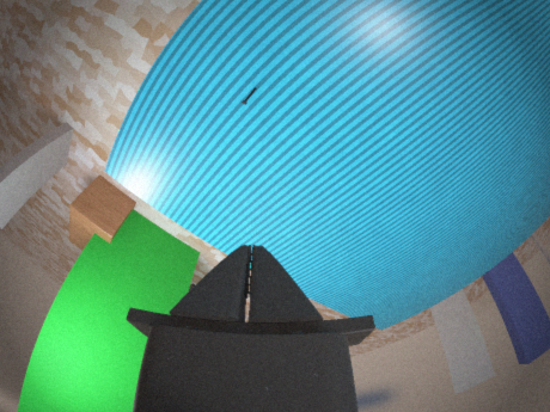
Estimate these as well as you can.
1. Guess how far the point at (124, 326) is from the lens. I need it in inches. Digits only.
32.0
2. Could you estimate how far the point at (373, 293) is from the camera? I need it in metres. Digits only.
0.618
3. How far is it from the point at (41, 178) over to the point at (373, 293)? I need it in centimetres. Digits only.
180.1
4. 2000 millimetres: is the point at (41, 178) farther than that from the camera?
No
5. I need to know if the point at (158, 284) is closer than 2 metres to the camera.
Yes
